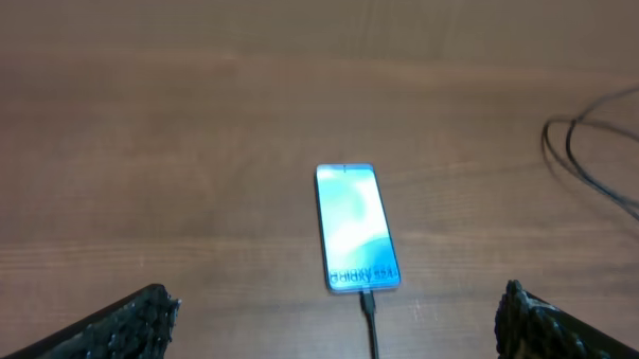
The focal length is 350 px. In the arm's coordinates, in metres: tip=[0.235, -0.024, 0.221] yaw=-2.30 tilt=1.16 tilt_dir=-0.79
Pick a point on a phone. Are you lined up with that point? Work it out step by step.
Phone: at (358, 251)
Spot straight below the gripper: below the image
Gap right in the image ≈ 0.050 m
Gap up in the image ≈ 0.142 m
Image right, in the arm's axes = (cos(yaw), sin(yaw)) = (cos(-2.30), sin(-2.30)) = (-0.666, -0.746)
Image up, in the arm's axes = (-sin(yaw), cos(yaw)) = (0.746, -0.666)
Move = gap right × image right + gap up × image up = 0.050 × (-0.666, -0.746) + 0.142 × (0.746, -0.666) = (0.073, -0.132) m
Target = tip + move = (0.235, -0.024) + (0.073, -0.132) = (0.308, -0.156) m
Distance to move = √(0.073² + (-0.132)²) = 0.151 m
Lined up (within 0.02 m)? 0.151 ≥ 0.02, so no
